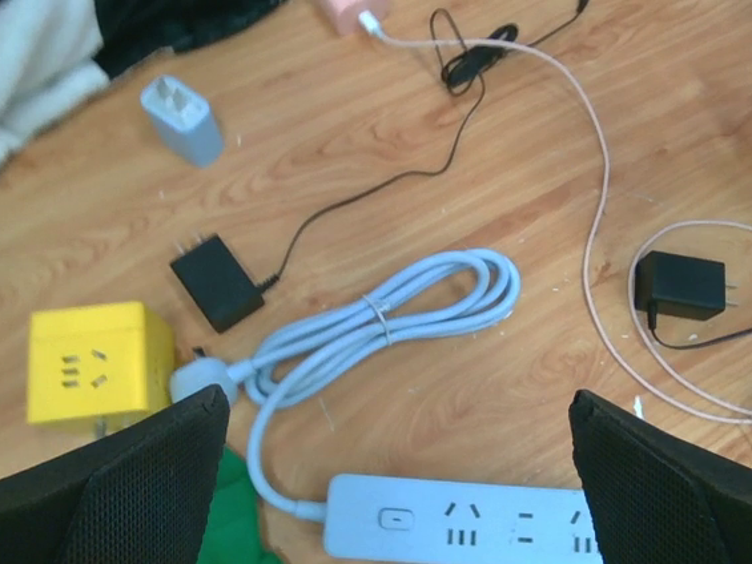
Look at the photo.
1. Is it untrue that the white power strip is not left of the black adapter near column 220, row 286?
no
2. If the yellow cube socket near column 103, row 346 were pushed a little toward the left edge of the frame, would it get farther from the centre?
yes
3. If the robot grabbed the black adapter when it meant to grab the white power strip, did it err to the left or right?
left
